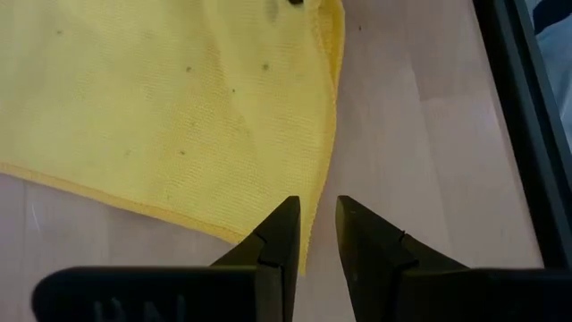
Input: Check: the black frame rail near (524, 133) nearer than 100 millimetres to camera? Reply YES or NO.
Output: NO.
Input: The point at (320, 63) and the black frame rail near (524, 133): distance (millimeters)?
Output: 127 millimetres.
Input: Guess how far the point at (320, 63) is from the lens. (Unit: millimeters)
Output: 155 millimetres.
